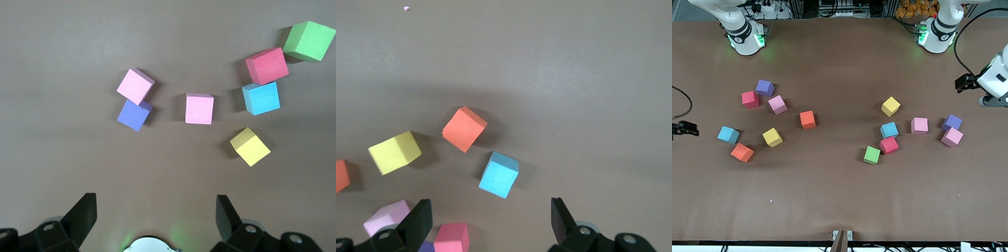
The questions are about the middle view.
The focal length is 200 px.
Need the left-right offset of the light blue block seen at (498, 175) wrt the fingertips. Roughly is fine. Reply in plain English.
Answer: Roughly 1 mm right for the light blue block seen at (498, 175).
100 mm forward along the gripper axis — would that still leave it short of the light blue block seen at (498, 175)? Return a boolean.
Answer: True
